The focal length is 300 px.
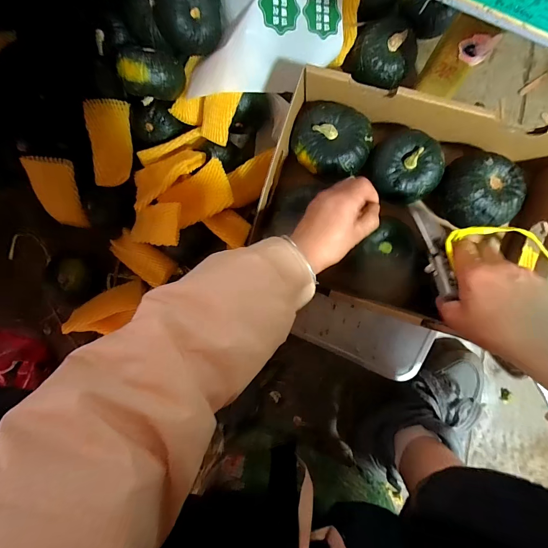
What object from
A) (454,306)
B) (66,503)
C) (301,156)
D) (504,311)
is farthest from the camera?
(301,156)

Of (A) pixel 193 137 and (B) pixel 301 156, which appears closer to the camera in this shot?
(B) pixel 301 156

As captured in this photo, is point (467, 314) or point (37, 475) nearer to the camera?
point (37, 475)

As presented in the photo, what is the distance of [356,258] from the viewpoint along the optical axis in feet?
1.24

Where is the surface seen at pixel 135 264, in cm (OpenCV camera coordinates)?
(-25.1, -1.6, 54.9)

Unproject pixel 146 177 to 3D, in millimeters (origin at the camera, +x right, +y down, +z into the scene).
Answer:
(-213, -160, 504)

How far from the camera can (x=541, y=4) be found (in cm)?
23.8

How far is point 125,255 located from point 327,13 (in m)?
0.50

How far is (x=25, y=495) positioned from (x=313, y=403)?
1.587ft

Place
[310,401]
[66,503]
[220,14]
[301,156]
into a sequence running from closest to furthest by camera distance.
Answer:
[66,503]
[301,156]
[220,14]
[310,401]

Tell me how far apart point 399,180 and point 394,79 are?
223 mm

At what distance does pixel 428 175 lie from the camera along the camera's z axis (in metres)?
0.36

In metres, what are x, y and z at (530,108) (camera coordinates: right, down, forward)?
(0.427, -0.275, 0.498)

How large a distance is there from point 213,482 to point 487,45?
2.212ft

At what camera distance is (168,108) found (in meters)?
0.50

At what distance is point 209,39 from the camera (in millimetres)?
450

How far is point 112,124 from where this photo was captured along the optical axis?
19.66 inches

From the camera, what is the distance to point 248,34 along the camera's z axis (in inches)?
16.33

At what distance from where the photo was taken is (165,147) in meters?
0.50

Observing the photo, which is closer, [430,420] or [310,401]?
[430,420]

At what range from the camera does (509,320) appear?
25.3 centimetres

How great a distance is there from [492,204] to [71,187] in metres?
0.67

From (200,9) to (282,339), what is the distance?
1.555 feet
